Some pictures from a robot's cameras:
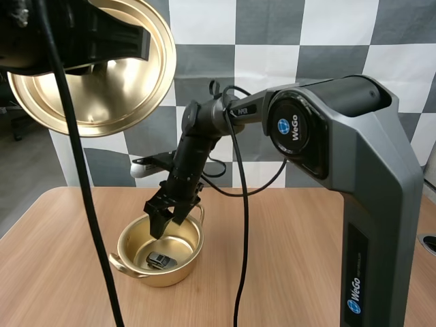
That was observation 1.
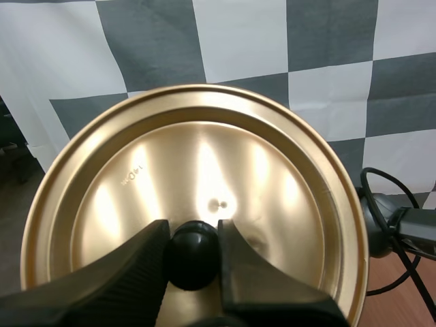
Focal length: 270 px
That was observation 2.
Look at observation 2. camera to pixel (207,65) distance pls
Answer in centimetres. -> 49.0 cm
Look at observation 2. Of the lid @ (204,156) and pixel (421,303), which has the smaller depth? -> the lid @ (204,156)
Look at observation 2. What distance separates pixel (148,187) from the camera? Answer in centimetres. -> 15.2 cm
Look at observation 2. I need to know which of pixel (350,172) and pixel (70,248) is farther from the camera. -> pixel (350,172)
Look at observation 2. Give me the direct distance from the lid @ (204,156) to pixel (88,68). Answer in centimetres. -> 42.9 cm
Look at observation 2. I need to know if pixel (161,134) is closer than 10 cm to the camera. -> no
